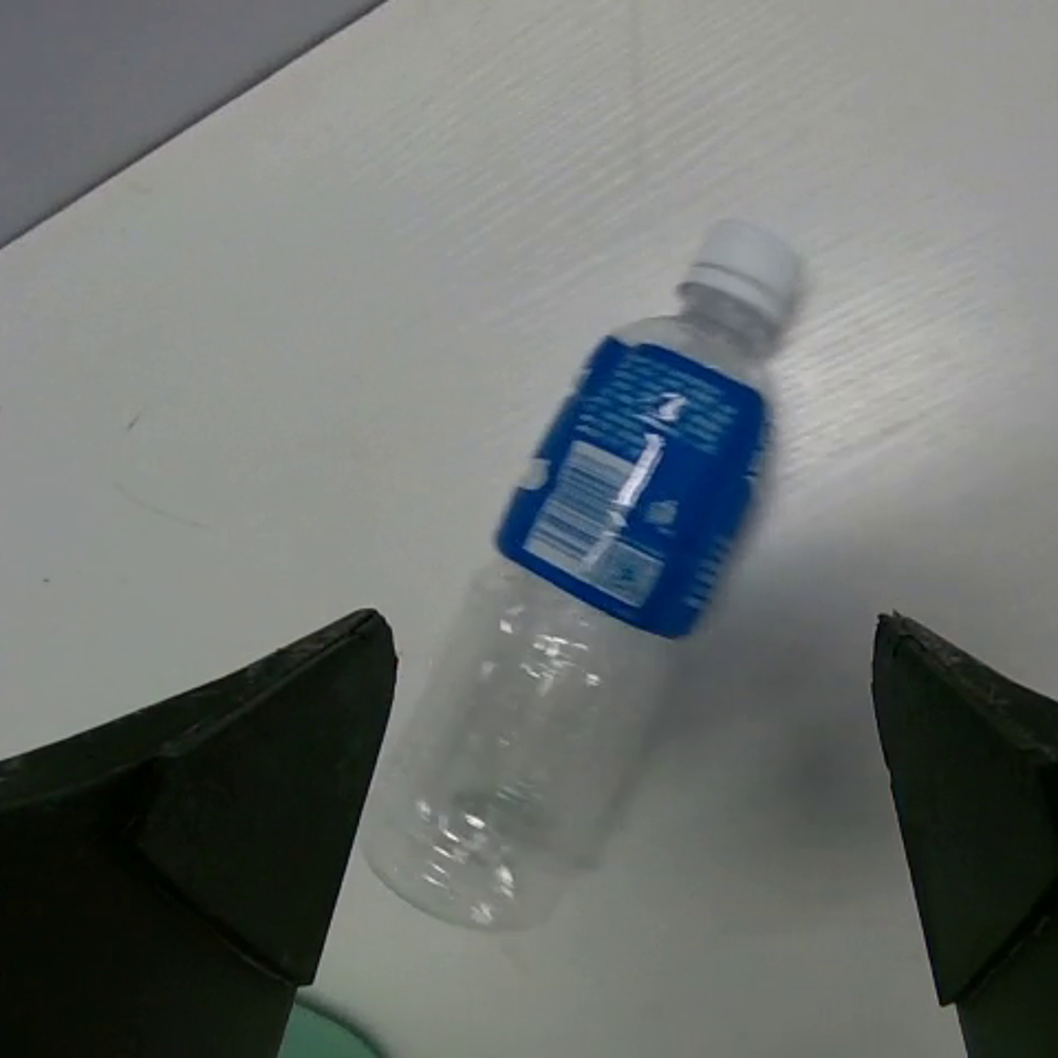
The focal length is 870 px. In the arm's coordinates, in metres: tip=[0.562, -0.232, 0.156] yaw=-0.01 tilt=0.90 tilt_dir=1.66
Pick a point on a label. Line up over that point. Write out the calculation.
Label: at (629, 505)
Spot straight below the gripper: (683, 603)
Gap right in the image ≈ -0.013 m
Gap up in the image ≈ 0.026 m
Image right, in the arm's axes = (cos(yaw), sin(yaw)) = (cos(-0.01), sin(-0.01)) = (1.000, -0.010)
Image up, in the arm's axes = (-sin(yaw), cos(yaw)) = (0.010, 1.000)
Move = gap right * image right + gap up * image up = -0.013 * (1.000, -0.010) + 0.026 * (0.010, 1.000) = (-0.013, 0.026) m
New position = tip + move = (0.562, -0.232) + (-0.013, 0.026) = (0.549, -0.206) m
Distance to move = sqrt((-0.013)^2 + 0.026^2) = 0.029 m
Lined up to begin with (within 0.02 m)? 0.029 >= 0.02, so no
